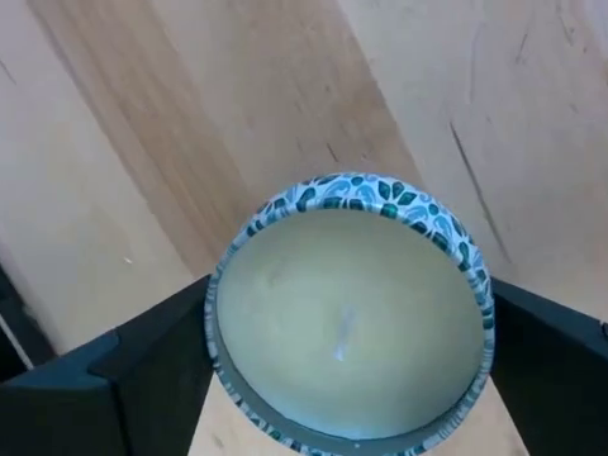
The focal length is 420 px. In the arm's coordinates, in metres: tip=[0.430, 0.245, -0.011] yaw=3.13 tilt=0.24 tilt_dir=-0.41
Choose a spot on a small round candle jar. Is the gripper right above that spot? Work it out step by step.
Small round candle jar: at (350, 323)
Where the gripper would land: (359, 298)
Gap right in the image: about 0.000 m
Gap up in the image: about 0.002 m
Image right, in the arm's axes = (cos(yaw), sin(yaw)) = (cos(3.13), sin(3.13)) = (-1.000, 0.012)
Image up, in the arm's axes = (-sin(yaw), cos(yaw)) = (-0.012, -1.000)
Move = gap right * image right + gap up * image up = 0.000 * (-1.000, 0.012) + 0.002 * (-0.012, -1.000) = (0.000, -0.002) m
New position = tip + move = (0.430, 0.245) + (0.000, -0.002) = (0.430, 0.243) m
Distance to move = sqrt(0.000^2 + (-0.002)^2) = 0.002 m
Lined up (within 0.02 m)? 0.002 < 0.02, so yes
